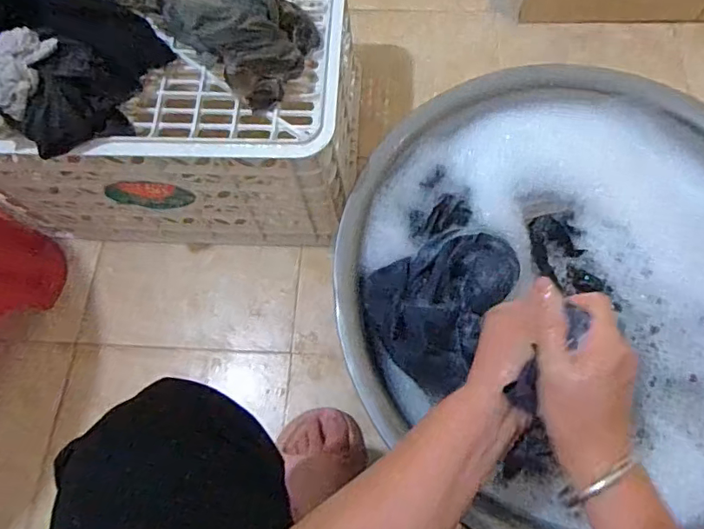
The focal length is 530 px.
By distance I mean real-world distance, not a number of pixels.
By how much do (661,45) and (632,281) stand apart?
1.577ft

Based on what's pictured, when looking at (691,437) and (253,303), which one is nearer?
(691,437)

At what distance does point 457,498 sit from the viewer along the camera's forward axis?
1.132ft

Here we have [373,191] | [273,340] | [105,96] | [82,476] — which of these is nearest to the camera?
[82,476]

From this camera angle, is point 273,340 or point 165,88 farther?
point 273,340

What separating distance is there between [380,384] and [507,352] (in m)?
0.224

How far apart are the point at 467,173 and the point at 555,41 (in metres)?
0.365

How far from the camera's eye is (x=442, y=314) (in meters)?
0.566

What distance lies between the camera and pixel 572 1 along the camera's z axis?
31.66 inches

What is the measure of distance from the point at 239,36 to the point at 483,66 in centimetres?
50.1

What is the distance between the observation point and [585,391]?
332mm

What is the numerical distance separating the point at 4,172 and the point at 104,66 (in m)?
0.252

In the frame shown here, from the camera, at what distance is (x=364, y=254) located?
1.989ft

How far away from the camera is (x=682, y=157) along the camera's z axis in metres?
0.634

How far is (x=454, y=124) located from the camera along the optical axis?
0.665 m

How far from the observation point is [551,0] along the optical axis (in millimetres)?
800

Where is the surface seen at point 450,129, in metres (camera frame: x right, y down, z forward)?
(0.128, -0.175, 0.664)

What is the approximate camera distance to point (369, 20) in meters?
0.897

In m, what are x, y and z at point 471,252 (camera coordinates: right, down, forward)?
(0.128, -0.015, 0.566)

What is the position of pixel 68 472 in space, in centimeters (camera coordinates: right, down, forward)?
(-16.9, 12.1, 33.6)

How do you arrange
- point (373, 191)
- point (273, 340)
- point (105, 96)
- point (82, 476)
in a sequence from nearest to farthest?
point (82, 476)
point (105, 96)
point (373, 191)
point (273, 340)

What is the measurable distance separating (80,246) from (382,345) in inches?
19.60

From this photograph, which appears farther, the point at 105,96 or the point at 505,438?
the point at 105,96
